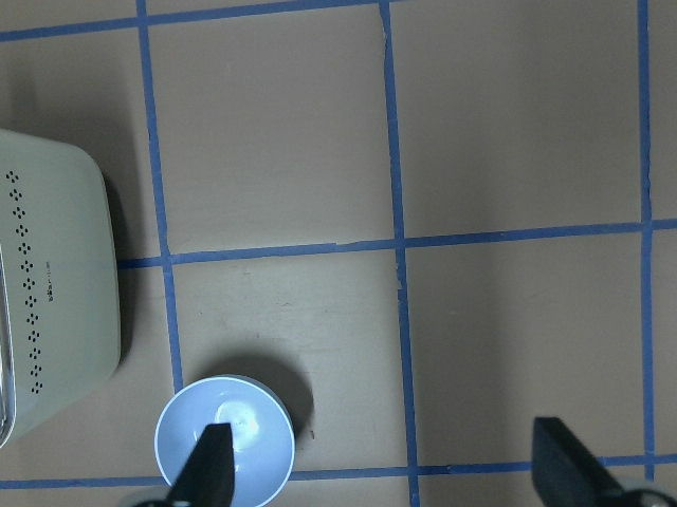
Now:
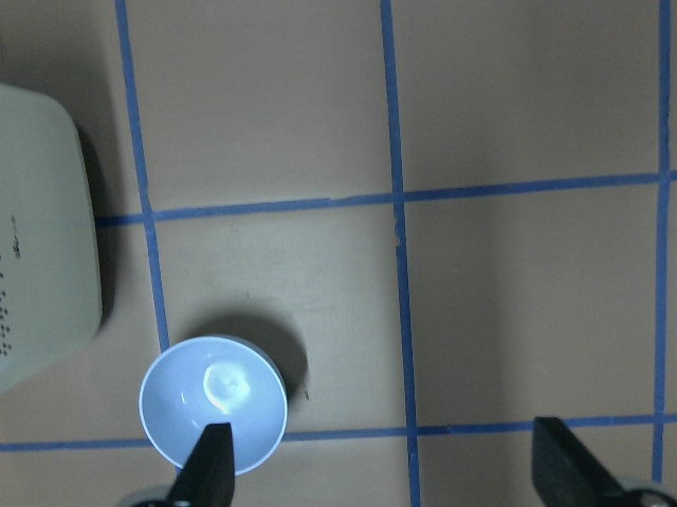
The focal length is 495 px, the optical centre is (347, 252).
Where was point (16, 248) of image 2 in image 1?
[49, 292]
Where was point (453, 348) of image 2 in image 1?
[453, 387]
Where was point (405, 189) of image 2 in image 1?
[406, 236]
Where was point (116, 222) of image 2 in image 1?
[136, 264]
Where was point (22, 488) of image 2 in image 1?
out of view
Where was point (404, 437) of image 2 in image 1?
[406, 477]
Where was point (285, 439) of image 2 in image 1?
[292, 479]
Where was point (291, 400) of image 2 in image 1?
[298, 439]
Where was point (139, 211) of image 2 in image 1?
[158, 254]
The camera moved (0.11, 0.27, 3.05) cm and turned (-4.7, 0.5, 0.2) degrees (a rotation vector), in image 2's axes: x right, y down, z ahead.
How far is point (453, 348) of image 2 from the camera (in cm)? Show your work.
In image 1: (453, 387)
Lens distortion: small
With the camera's turn undone = (453, 387) rotated by (4.7, -0.5, -0.2) degrees = (447, 344)
Shift in x = 447 − 453 = -6 px, too small to triangulate
Estimated depth ≈ 48.5 cm
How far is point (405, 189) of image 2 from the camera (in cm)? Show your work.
In image 1: (406, 236)
Lens distortion: small
With the camera's turn undone = (406, 236) rotated by (4.7, -0.5, -0.2) degrees = (402, 195)
Shift in y = 195 − 189 = 6 px, too small to triangulate
Estimated depth ≈ 45.7 cm
